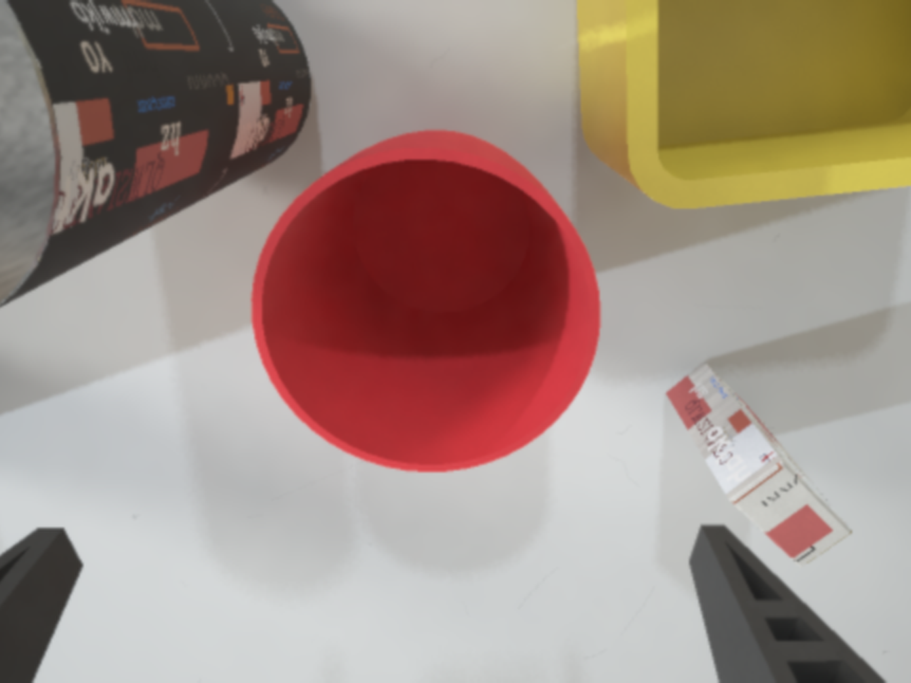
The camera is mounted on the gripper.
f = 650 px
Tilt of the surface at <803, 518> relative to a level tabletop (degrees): 0
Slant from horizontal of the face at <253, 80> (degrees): 90
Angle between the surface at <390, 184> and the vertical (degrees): 90
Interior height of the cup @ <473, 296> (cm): 7.9
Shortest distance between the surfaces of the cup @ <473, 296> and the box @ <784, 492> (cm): 6.4
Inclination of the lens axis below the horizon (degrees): 67
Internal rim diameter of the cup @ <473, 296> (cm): 6.4
